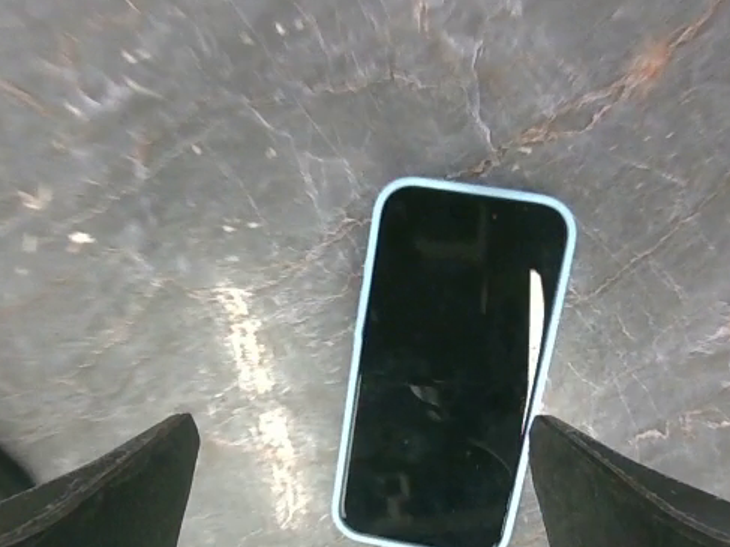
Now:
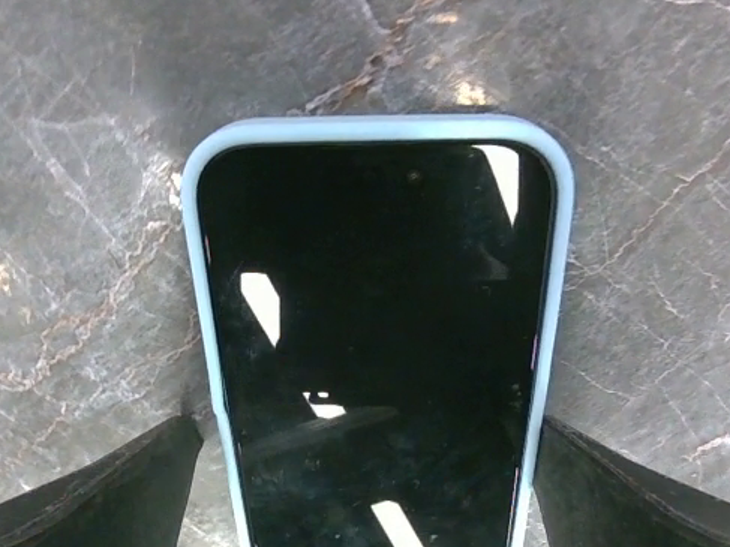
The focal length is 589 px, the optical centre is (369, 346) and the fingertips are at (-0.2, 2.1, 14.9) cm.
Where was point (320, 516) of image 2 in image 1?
[397, 423]
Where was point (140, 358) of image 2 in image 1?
[310, 297]
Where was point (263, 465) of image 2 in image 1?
[372, 380]
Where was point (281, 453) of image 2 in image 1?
[384, 374]
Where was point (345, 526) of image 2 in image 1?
[413, 434]
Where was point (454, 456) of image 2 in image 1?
[489, 394]
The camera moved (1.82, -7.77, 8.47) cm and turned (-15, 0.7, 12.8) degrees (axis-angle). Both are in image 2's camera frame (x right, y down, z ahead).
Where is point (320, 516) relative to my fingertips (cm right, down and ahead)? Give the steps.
In image 1: (397, 423)
Lens distortion: small
With the camera's turn undone = (397, 423) rotated by (15, -0.7, -12.8) degrees = (389, 262)
Shift in y = 262 − 516 = -254 px
Pixels from centre = 262 − 346 = -84 px
Depth = (focal length × move down − pixels from centre × move ahead) ÷ shift = (589 × (-7.77) − (-84) × 8.47) ÷ (-254) = (-4576.53 − (-711.48)) ÷ (-254) = -3865.05 ÷ (-254) = 15.2 cm
Right of the camera = (x − centre x) × depth ÷ focal length = (320 − 369) × 15.2 ÷ 589 = -1.3 cm
Down from the camera = (y − centre y) × depth ÷ focal length = (516 − 346) × 15.2 ÷ 589 = 4.4 cm
From the fingertips = (right, down, depth) − fingertips = (-1.3, 4.4, 15.2) − (-0.2, 2.1, 14.9) = (-1.1, 2.3, 0.3) cm
Between the fingers? maybe
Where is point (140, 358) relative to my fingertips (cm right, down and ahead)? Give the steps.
In image 1: (310, 297)
Lens distortion: small
With the camera's turn undone = (310, 297) rotated by (15, -0.7, -12.8) degrees = (271, 152)
Shift in y = 152 − 358 = -206 px
Pixels from centre = 152 − 346 = -194 px
Depth = (focal length × move down − pixels from centre × move ahead) ÷ shift = (589 × (-7.77) − (-194) × 8.47) ÷ (-206) = (-4576.53 − (-1643.18)) ÷ (-206) = -2933.35 ÷ (-206) = 14.2 cm
Right of the camera = (x − centre x) × depth ÷ focal length = (140 − 369) × 14.2 ÷ 589 = -5.5 cm
Down from the camera = (y − centre y) × depth ÷ focal length = (358 − 346) × 14.2 ÷ 589 = 0.3 cm
From the fingertips = (right, down, depth) − fingertips = (-5.5, 0.3, 14.2) − (-0.2, 2.1, 14.9) = (-5.3, -1.8, -0.7) cm
Between the fingers? no
